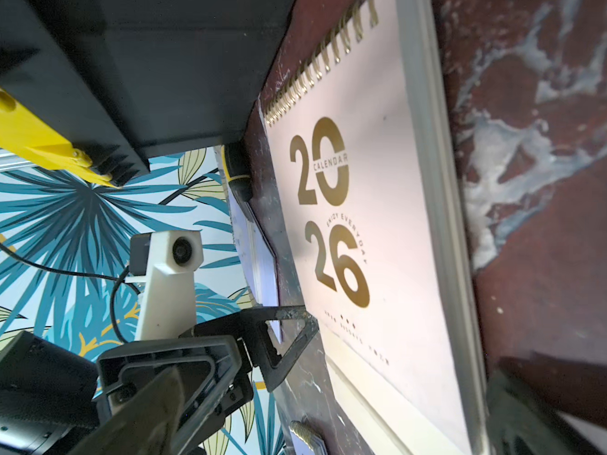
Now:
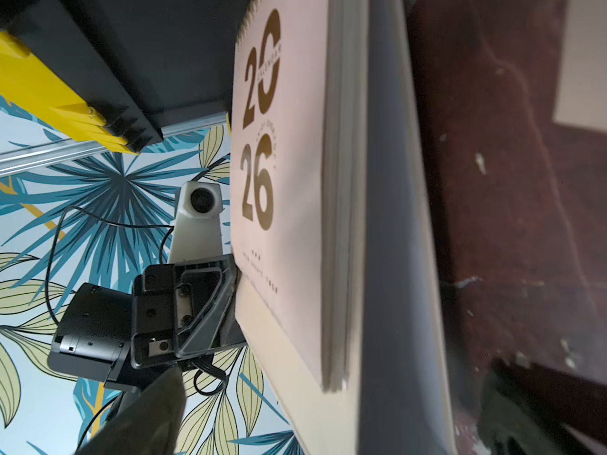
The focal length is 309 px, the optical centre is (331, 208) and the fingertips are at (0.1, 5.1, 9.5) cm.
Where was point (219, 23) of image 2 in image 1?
[241, 71]
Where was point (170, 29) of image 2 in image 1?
[184, 74]
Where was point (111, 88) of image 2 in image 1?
[104, 130]
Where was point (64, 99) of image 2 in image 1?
[46, 140]
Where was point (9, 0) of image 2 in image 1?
out of view
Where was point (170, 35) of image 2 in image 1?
[182, 79]
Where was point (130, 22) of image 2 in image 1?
[139, 67]
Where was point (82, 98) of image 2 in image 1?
[67, 140]
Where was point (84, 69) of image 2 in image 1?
[77, 114]
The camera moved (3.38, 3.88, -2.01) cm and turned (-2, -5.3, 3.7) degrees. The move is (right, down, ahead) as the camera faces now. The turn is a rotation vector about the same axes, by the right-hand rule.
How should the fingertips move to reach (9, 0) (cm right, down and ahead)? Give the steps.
Match in image 1: out of view, so can't triangulate
Depth by eye: about 13.6 cm
Right of the camera: about -14.3 cm
Down from the camera: about -8.6 cm
Offset = (right, down, depth) - fingertips = (-14.3, -8.6, 13.6) - (0.1, 5.1, 9.5) = (-14.4, -13.7, 4.1) cm
Would the fingertips close on that exact spot? no
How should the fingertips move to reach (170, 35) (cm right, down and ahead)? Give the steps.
Match in image 1: (182, 79)
Lens distortion: small
Without the rotation = (182, 79) rotated by (2, 5.3, -3.7) degrees = (206, 80)
Parallax in y = 80 - 35 = 45 px
Pixels from centre = 80 - 208 = -128 px
Depth = (focal length * move down - pixels from centre * move ahead) / parallax = (309 * 3.88 - (-128) * (-2.01)) / 45 = (1198.92 - 257.28) / 45 = 941.64 / 45 = 20.9 cm
Right of the camera: about -10.9 cm
Down from the camera: about -10.9 cm
Offset = (right, down, depth) - fingertips = (-10.9, -10.9, 20.9) - (0.1, 5.1, 9.5) = (-11.0, -16.0, 11.4) cm
Would the fingertips close on that exact spot? no
